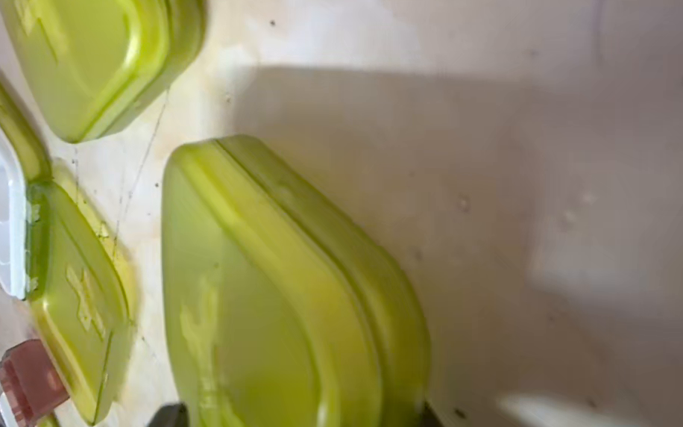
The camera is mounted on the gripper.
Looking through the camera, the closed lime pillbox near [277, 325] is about 83 millimetres away.
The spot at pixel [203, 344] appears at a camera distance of 103 millimetres.
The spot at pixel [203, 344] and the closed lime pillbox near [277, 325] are 28 millimetres apart.
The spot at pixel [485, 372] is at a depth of 99 millimetres.
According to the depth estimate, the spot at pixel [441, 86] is 84 millimetres from the camera.
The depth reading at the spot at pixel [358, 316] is 81 millimetres.
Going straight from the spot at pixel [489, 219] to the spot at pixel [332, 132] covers 33 millimetres.
